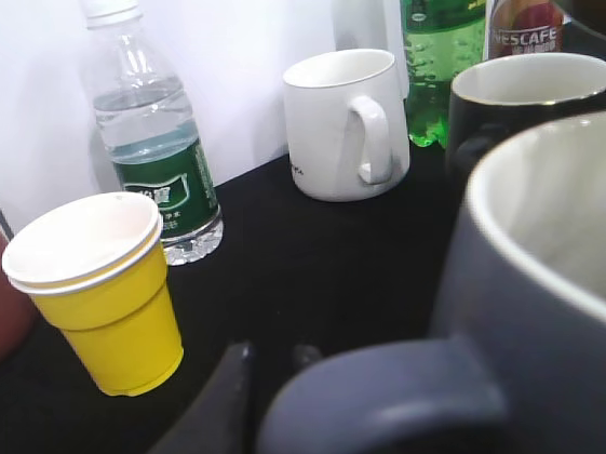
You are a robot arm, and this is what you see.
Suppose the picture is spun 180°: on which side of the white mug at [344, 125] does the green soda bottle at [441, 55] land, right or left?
Left.
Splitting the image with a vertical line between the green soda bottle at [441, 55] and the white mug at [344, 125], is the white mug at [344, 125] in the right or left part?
Left.
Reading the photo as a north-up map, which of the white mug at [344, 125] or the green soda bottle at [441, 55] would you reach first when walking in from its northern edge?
The green soda bottle.
